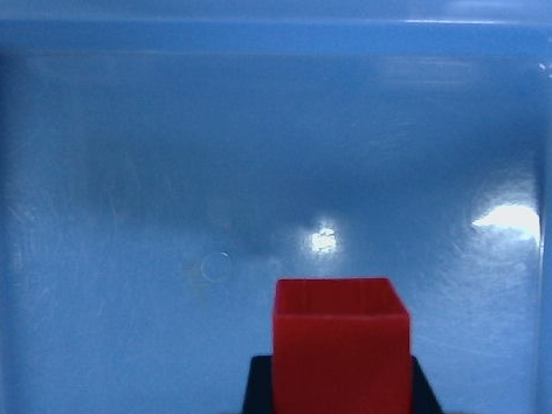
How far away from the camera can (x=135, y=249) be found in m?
0.280

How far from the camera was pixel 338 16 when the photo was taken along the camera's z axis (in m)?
0.243

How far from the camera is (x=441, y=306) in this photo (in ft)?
0.945

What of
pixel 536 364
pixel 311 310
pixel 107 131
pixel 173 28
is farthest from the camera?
pixel 536 364

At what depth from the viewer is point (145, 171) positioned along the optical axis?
0.897 ft

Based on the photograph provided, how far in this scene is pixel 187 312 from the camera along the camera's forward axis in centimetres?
28.5

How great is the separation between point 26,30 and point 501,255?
25.9 cm

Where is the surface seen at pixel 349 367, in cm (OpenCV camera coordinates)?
(1.8, 3.9, 13.1)

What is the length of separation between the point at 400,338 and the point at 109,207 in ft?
0.615

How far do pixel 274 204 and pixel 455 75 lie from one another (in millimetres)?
113

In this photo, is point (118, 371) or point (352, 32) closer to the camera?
point (352, 32)

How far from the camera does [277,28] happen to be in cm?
24.8

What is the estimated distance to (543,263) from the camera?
0.934 ft

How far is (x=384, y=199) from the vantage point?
0.278 metres

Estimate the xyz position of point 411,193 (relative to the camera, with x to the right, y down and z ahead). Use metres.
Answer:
(0.070, -0.007, 0.278)

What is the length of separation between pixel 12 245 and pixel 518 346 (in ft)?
0.888

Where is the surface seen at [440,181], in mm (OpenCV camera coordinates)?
(85, -13, 278)

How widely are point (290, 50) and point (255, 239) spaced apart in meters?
0.097

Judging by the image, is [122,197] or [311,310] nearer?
[311,310]

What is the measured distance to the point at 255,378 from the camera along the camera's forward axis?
14.4 centimetres

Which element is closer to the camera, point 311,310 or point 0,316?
point 311,310

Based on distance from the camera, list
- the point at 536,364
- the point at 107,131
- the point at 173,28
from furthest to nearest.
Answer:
1. the point at 536,364
2. the point at 107,131
3. the point at 173,28

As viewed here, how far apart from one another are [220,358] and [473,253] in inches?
5.69
